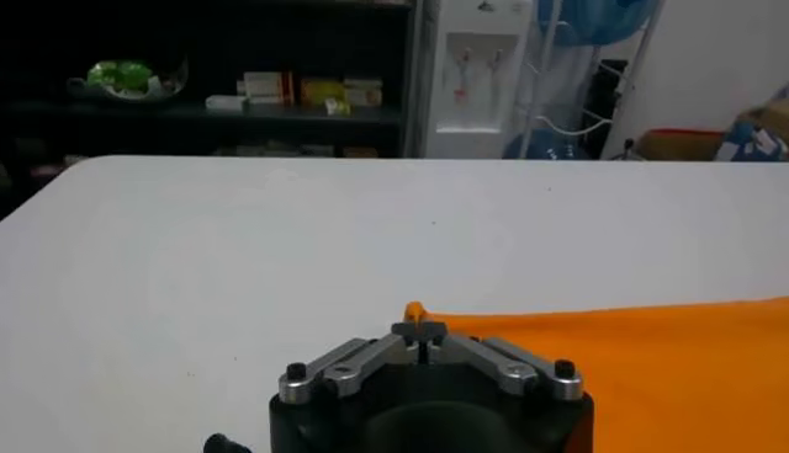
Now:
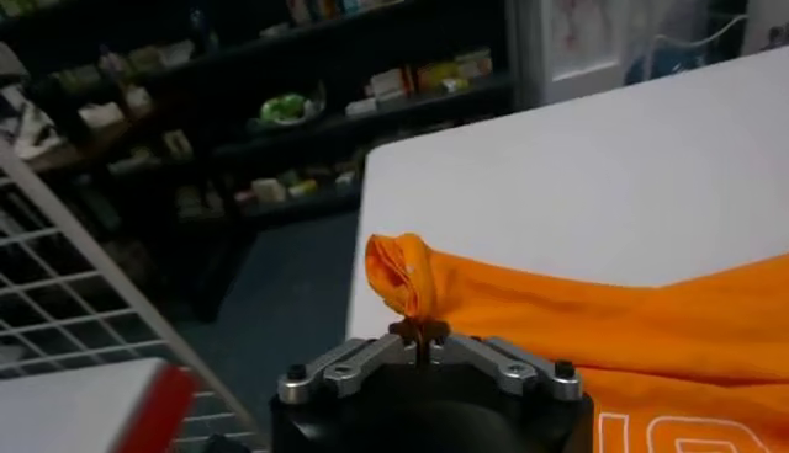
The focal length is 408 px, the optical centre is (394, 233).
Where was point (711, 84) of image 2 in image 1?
[558, 183]
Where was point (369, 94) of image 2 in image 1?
[239, 91]
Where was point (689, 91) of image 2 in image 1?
[533, 186]
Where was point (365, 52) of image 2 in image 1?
[246, 43]
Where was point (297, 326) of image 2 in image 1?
hidden
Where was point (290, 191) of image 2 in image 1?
hidden
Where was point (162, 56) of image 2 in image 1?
out of view
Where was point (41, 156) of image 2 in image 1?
out of view
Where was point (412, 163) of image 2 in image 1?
[127, 194]
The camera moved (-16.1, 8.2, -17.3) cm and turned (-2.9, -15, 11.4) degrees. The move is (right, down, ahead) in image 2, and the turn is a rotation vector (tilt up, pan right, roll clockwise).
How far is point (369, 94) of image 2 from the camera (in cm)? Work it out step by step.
In image 1: (239, 91)
Lens distortion: small
Without the rotation = (239, 91) rotated by (2.9, 15, -11.4) degrees = (325, 100)
Disparity in x = 325 − 369 = -44 px
Pixels from centre = 325 − 394 = -69 px
Depth = (focal length × move right − pixels from centre × move ahead) ÷ disparity = (408 × (-16.1) − (-69) × (-17.3)) ÷ (-44) = (-6568.8 − 1193.7) ÷ (-44) = -7762.5 ÷ (-44) = 176.4 cm
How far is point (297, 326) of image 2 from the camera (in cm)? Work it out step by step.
In image 1: hidden, so can't triangulate
Estimated depth ≈ 150.6 cm
